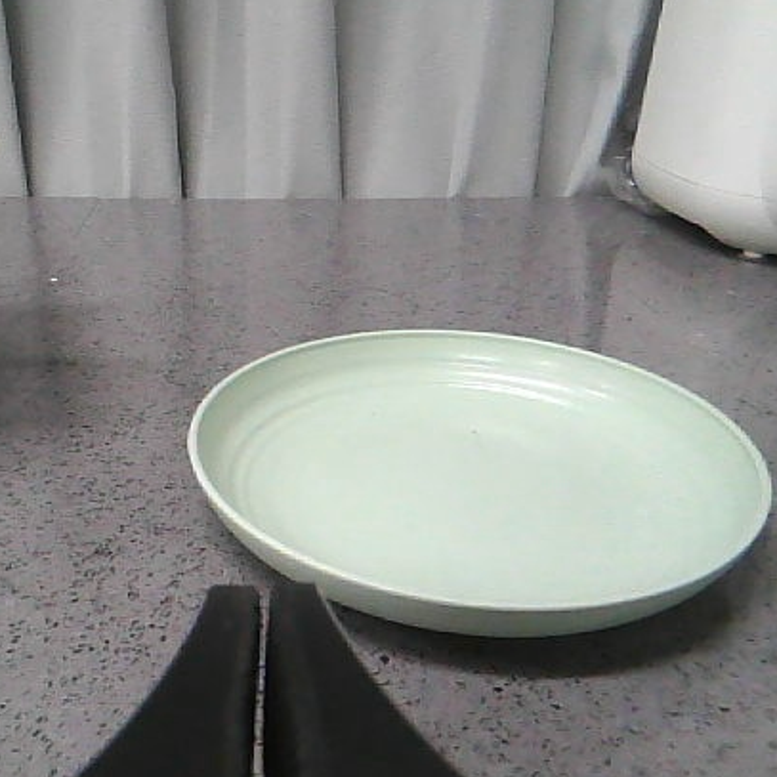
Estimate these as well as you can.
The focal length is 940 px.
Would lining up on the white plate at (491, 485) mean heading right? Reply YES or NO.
YES
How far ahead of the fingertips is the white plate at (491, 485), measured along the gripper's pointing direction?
8 inches from the fingertips.
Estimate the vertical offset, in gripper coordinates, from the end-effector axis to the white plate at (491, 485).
You'd move 3 inches down.
